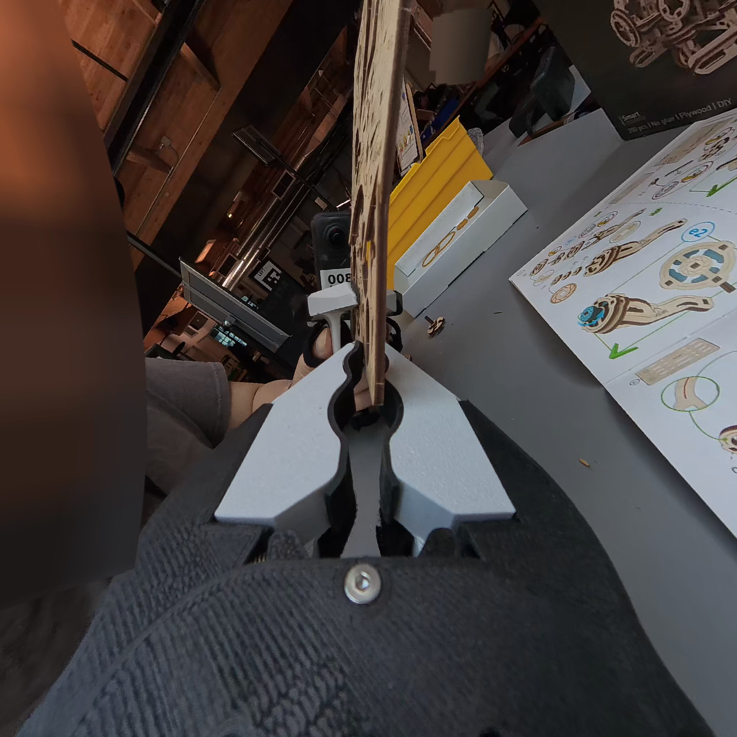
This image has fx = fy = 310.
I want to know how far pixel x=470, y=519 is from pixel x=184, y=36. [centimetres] The distance is about 444.5 centimetres.
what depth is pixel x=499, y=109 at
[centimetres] About 313.3 centimetres.
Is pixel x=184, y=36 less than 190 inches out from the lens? Yes.
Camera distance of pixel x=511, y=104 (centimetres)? Its depth is about 290.5 centimetres.
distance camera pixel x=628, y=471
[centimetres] I'd say 11.7 centimetres.
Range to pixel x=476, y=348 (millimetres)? Roughly 248 millimetres from the viewpoint.
